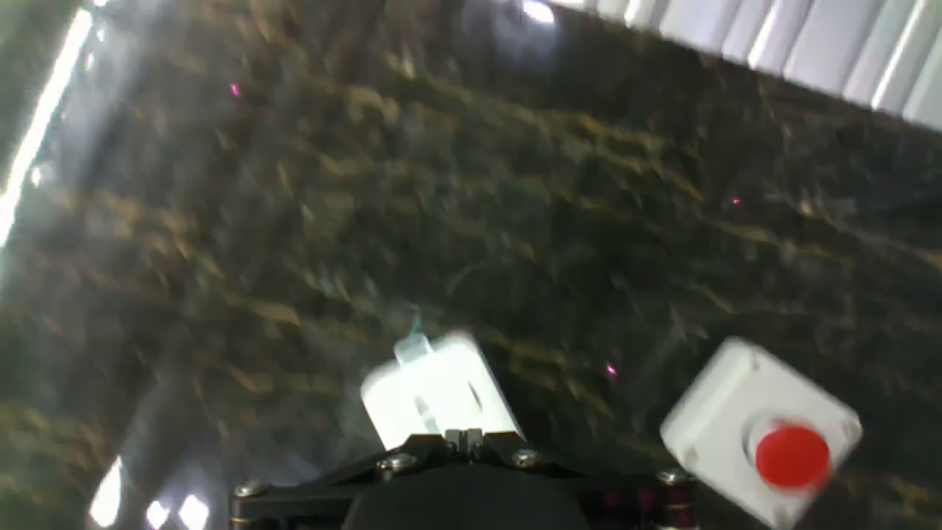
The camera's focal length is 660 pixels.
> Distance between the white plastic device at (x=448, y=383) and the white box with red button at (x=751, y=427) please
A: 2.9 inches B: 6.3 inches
B
